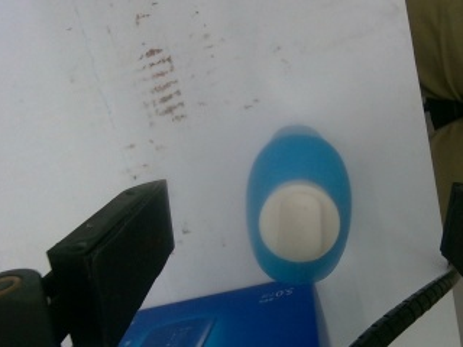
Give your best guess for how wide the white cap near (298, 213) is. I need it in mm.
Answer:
It's about 31 mm across.
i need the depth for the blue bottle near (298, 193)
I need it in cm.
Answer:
Roughly 12 cm from the viewpoint.
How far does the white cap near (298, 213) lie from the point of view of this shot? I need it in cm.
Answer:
About 12 cm.
